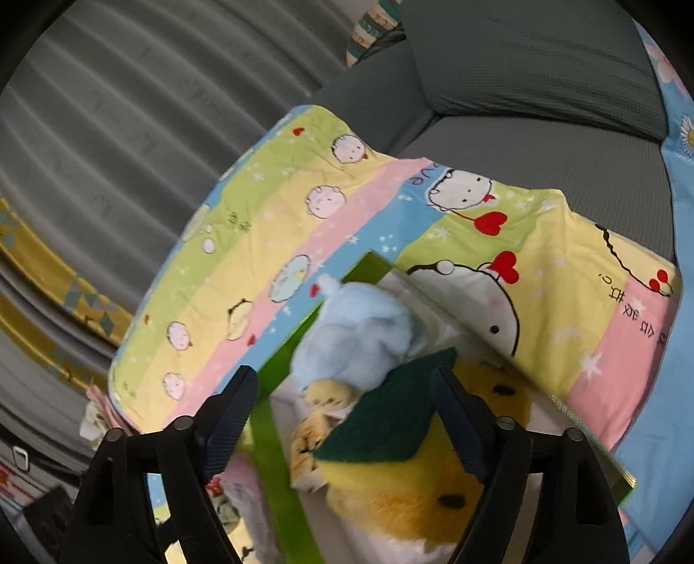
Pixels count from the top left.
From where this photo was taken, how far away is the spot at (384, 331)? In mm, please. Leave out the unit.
156
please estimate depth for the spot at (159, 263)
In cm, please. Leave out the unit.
82.1
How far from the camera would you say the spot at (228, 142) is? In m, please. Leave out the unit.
0.780
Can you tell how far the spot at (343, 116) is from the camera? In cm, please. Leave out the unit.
48.9
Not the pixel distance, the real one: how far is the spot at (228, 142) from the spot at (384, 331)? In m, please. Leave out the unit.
0.958
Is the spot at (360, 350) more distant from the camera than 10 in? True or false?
false
